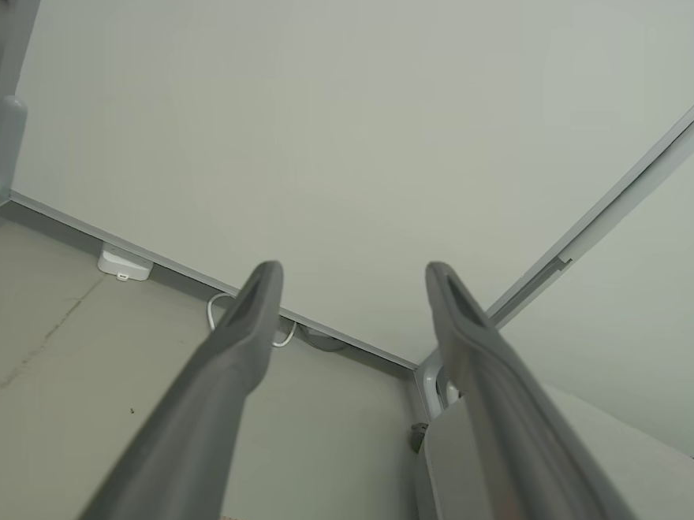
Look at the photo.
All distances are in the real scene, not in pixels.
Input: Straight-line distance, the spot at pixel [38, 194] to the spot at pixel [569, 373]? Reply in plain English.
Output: Estimated: 126.9 cm.
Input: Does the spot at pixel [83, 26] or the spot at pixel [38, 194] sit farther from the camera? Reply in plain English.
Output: It's the spot at pixel [38, 194].
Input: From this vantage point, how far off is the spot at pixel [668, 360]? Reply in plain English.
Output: The depth is 99.8 cm.
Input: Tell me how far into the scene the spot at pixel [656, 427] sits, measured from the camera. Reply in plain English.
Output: 116.3 cm from the camera.
